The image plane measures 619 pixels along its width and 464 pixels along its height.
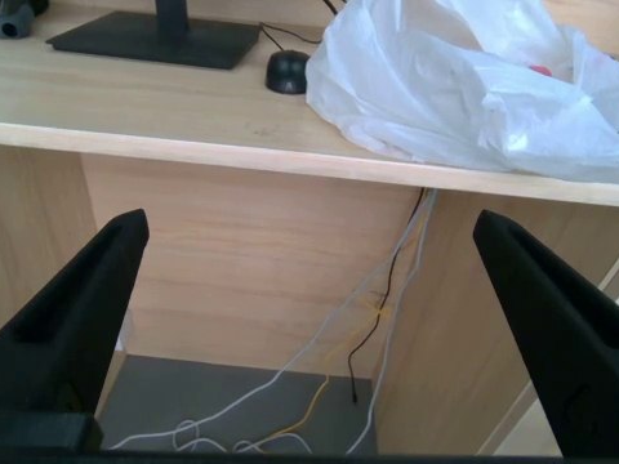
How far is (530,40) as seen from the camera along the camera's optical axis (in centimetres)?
43.7

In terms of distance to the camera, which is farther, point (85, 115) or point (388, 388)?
point (388, 388)

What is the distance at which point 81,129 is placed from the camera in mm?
324

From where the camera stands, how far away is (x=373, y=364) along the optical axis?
43.10 inches

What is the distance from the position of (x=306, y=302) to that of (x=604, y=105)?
720 millimetres

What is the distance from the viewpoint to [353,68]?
0.35 meters

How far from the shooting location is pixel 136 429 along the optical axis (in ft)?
3.26

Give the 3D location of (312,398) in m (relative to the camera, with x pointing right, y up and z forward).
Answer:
(0.005, -0.431, 1.084)

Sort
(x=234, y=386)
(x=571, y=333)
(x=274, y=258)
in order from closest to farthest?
(x=571, y=333) → (x=274, y=258) → (x=234, y=386)

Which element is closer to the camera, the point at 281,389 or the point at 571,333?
the point at 571,333

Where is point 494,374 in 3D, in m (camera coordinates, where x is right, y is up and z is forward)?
(0.242, -0.189, 0.572)

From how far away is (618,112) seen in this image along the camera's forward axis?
1.219 ft

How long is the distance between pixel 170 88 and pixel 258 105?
91 mm

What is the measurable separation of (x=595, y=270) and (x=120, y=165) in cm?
77.5

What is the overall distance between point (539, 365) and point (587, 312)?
16 mm

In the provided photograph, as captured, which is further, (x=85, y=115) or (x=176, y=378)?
(x=176, y=378)

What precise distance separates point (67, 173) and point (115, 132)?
543 millimetres

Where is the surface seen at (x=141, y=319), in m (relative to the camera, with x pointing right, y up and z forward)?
(-0.436, -0.226, 1.060)

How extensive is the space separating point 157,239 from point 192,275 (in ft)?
0.38

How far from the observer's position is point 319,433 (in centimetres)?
103.1

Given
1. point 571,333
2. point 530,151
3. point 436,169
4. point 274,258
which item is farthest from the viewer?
point 274,258

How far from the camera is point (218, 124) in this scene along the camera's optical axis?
354mm

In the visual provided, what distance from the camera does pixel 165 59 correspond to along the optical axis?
0.47 meters
